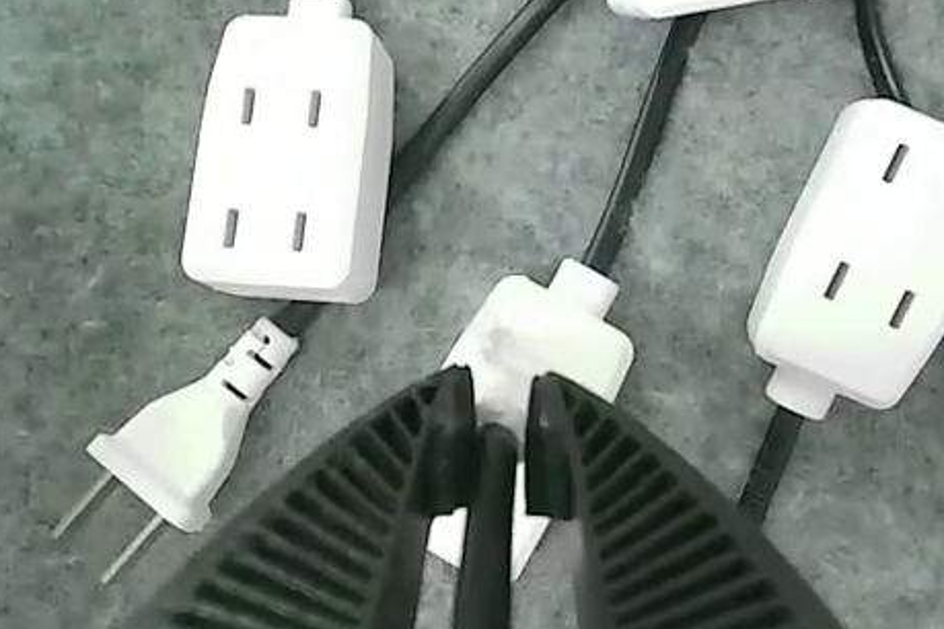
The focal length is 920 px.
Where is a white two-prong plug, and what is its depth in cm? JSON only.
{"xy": [171, 453], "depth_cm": 16.4}
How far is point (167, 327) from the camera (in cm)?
17.7
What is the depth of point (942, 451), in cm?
17.5
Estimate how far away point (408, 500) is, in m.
0.105
